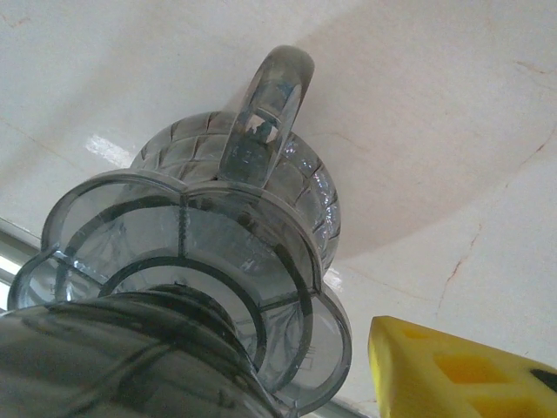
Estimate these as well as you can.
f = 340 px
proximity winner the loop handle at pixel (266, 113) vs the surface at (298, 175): The loop handle at pixel (266, 113).
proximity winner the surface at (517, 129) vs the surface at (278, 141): The surface at (278, 141).
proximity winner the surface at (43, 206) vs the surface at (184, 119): The surface at (184, 119).
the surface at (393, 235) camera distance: 7.5 inches.
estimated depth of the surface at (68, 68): 6.7 inches.
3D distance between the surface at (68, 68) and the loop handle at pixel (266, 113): 5.3 inches.
